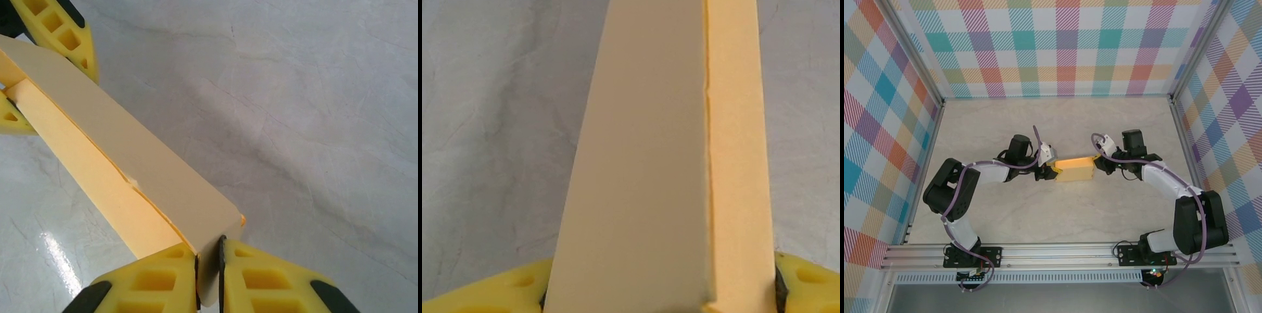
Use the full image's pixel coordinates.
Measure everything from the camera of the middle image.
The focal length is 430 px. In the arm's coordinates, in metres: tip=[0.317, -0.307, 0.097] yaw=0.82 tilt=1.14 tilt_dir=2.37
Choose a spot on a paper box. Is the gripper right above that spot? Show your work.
Paper box: pixel (654, 133)
Going straight down, the gripper lands at: (662, 283)
Gap right in the picture ≈ -0.002 m
Gap up in the picture ≈ 0.017 m
Picture right, in the arm's axes = (cos(yaw), sin(yaw)) = (cos(0.82), sin(0.82)) = (0.682, 0.731)
Picture up, in the arm's axes = (-sin(yaw), cos(yaw)) = (-0.731, 0.682)
Move = gap right × picture right + gap up × picture up = -0.002 × (0.682, 0.731) + 0.017 × (-0.731, 0.682) = (-0.014, 0.010) m
Target = tip + move = (0.317, -0.307) + (-0.014, 0.010) = (0.303, -0.297) m
Distance to move = √((-0.014)² + 0.010²) = 0.017 m
Lined up (within 0.02 m)? 0.017 < 0.02, so yes
